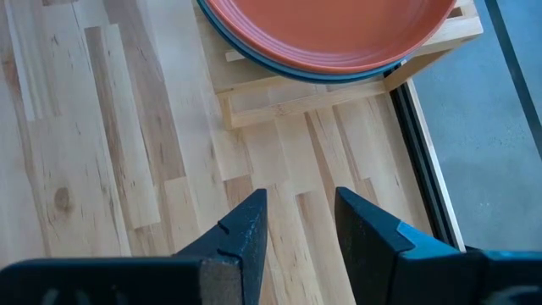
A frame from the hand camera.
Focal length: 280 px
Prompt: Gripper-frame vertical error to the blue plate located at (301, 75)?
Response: It's 4.0 centimeters up.

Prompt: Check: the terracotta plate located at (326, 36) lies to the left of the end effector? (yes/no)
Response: No.

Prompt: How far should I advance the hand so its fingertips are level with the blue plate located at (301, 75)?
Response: About 9.4 centimeters, forward only.

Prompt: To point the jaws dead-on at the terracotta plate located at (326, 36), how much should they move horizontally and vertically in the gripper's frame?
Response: Move 2.5 centimeters right and 6.5 centimeters up.

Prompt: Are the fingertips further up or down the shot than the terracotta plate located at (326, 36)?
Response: The fingertips are further down in the shot.

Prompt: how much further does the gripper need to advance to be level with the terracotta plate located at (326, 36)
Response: 11.7 centimeters in the pointing direction.

